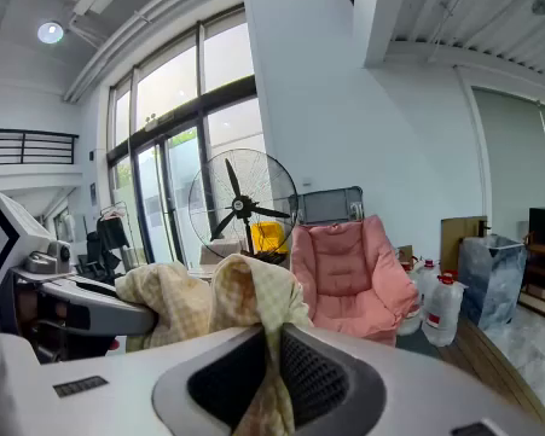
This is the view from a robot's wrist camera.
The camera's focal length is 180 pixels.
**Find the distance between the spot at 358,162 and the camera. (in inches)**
67.8

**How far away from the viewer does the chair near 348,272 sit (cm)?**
116.7

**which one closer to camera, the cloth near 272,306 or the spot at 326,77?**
cloth near 272,306

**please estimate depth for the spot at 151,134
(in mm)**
2701

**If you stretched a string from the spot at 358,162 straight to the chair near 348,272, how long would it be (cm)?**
113.9

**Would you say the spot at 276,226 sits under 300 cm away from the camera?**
Yes.

